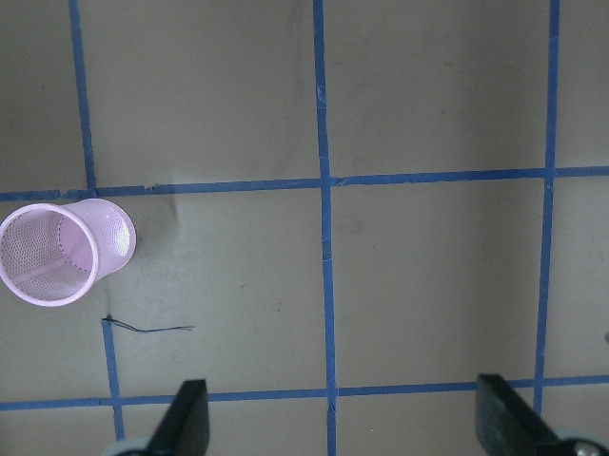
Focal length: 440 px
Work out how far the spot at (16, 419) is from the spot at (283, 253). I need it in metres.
About 0.371 metres
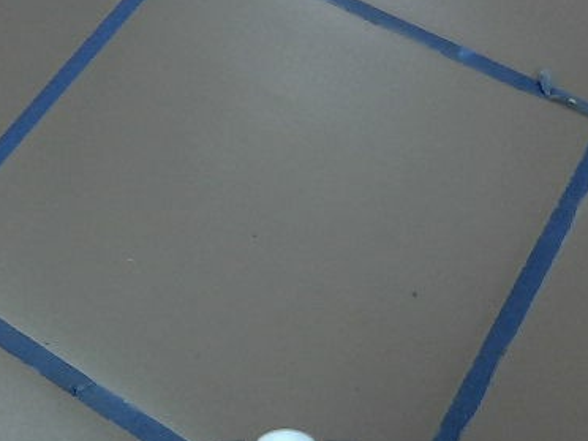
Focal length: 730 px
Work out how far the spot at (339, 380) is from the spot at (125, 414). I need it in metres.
About 0.091 metres
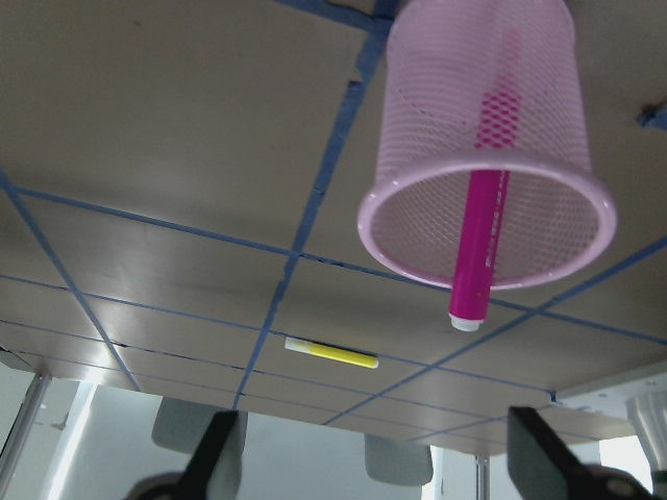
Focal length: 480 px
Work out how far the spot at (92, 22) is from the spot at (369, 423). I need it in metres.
About 1.082 metres
